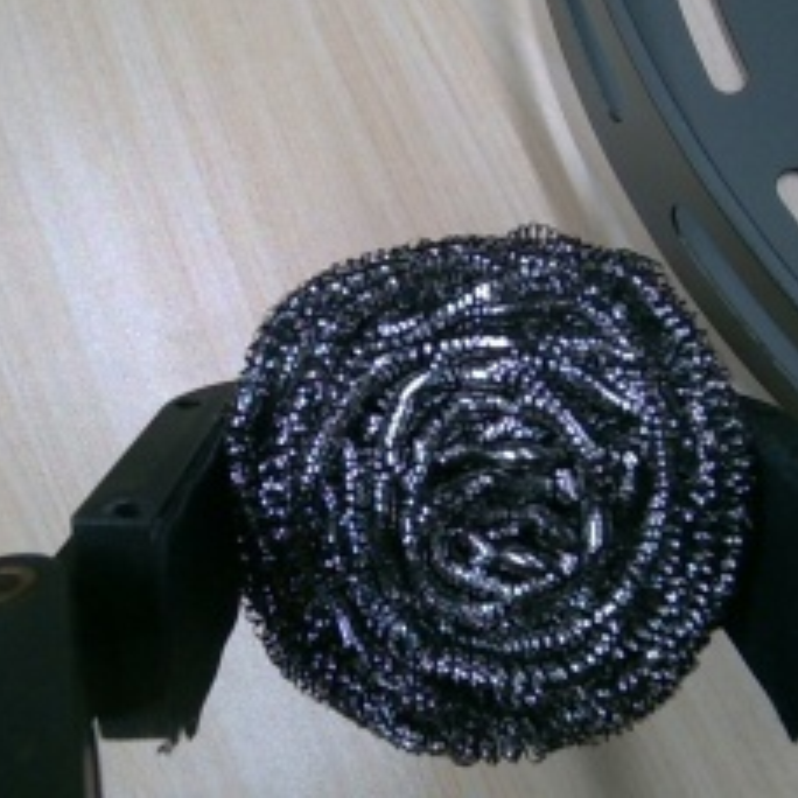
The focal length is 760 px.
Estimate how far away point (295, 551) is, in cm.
6.6
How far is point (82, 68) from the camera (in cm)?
18.8
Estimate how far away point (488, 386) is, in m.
0.064
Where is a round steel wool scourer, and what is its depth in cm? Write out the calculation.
Position in the image: (488, 439)
Opposite edges: (464, 239), (524, 753)
Span in pixels = sqrt((524 - 464)**2 + (753 - 239)**2) = 517 px
True span ~ 4.6 cm
Distance = focal length * true span / span in pixels = 760 * 4.6 / 517 = 6.8 cm
